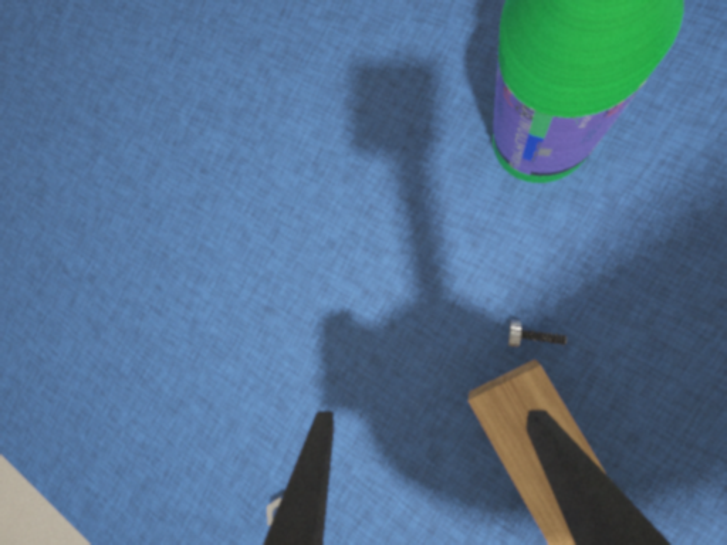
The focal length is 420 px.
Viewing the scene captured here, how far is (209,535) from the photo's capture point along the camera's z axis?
0.29 meters

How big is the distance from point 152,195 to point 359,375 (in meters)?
0.21

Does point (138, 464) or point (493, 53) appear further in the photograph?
point (138, 464)

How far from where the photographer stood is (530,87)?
0.463ft

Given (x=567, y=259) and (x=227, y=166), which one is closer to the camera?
(x=567, y=259)

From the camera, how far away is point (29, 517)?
1.16 meters

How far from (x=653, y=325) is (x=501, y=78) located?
15.5 cm

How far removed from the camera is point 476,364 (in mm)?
243

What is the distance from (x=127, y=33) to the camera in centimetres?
32.8

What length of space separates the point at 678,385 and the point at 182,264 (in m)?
0.31

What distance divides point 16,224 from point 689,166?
482 millimetres

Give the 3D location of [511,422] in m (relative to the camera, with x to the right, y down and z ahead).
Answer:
(0.077, 0.078, 0.216)

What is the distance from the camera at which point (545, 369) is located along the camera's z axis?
0.23 metres

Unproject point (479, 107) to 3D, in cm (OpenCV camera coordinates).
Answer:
(7.0, -9.9, 25.0)

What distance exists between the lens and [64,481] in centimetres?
32.2

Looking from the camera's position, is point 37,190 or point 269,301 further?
point 37,190

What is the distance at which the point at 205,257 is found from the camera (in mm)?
298
